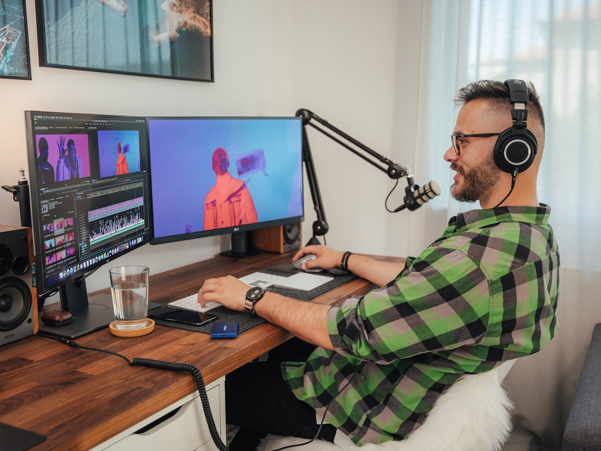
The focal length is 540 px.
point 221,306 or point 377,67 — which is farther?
point 377,67

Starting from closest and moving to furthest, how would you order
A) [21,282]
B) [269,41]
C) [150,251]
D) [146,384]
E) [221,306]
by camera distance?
[146,384] → [21,282] → [221,306] → [150,251] → [269,41]

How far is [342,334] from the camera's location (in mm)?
1110

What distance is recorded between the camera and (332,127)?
195 cm

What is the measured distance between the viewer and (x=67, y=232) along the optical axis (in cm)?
114

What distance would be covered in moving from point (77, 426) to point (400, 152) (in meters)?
1.84

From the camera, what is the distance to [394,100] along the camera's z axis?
2336 mm

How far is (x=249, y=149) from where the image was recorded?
1852mm

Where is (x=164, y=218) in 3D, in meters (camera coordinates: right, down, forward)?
(-0.41, -0.02, 1.62)

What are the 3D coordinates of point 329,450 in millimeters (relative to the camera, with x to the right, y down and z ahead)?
(63, 495, 1183)

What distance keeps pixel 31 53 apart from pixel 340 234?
155cm

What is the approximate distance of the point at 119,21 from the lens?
1.60 meters

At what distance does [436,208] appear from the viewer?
2.31m

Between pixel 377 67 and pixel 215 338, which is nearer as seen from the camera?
pixel 215 338

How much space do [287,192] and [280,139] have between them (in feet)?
0.67

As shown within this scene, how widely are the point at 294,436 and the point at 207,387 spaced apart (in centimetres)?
36

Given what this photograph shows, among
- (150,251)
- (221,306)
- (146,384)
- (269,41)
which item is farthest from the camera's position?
(269,41)

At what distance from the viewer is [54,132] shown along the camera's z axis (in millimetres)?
1087

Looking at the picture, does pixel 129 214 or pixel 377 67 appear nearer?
pixel 129 214

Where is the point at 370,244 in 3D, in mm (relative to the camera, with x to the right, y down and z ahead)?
(326, 90, 2498)

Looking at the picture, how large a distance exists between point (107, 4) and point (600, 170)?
5.85 feet

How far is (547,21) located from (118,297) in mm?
1796

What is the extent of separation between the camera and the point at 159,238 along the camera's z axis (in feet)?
5.30
